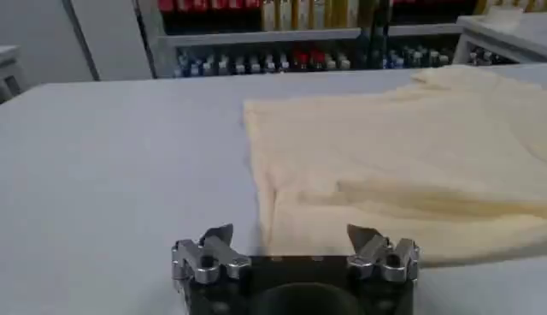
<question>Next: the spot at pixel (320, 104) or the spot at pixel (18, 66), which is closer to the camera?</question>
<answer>the spot at pixel (320, 104)</answer>
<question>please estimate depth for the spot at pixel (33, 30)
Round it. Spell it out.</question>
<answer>sixty-eight inches</answer>
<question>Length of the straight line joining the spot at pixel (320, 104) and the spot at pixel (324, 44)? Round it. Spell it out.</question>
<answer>forty-four inches</answer>
